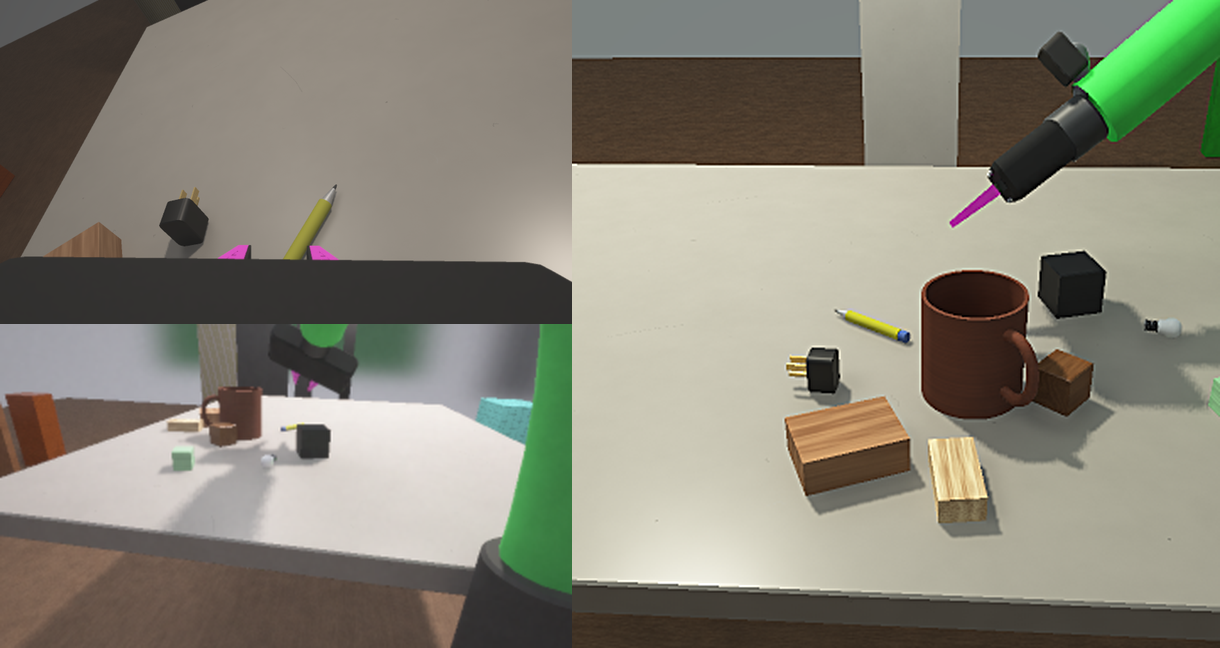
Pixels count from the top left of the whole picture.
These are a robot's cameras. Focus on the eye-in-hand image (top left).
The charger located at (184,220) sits 30.5 centimeters from the camera.
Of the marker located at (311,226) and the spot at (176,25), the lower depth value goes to the marker located at (311,226).
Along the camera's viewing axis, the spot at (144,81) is 60.9 centimeters out.
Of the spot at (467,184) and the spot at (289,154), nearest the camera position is the spot at (467,184).
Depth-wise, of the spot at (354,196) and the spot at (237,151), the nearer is the spot at (354,196).
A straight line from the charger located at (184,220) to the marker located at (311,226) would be 10.1 centimeters long.
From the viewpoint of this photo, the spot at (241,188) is 35.2 centimeters away.
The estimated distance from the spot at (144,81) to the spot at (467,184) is 50.7 centimeters.
